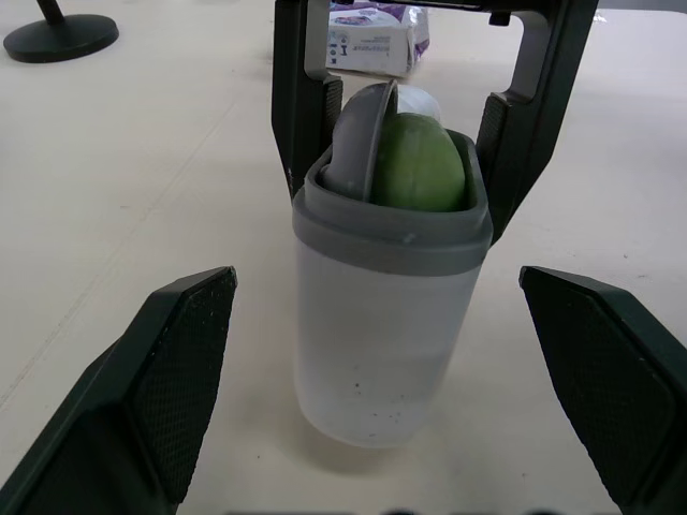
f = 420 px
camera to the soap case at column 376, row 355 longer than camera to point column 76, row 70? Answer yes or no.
No
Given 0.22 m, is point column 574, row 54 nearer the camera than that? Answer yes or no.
Yes
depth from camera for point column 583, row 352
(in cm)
Approx. 7.8 cm
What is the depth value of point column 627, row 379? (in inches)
Approx. 2.6 in
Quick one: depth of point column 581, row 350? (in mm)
Approx. 79 mm
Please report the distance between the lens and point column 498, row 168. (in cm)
Approx. 10.7 cm
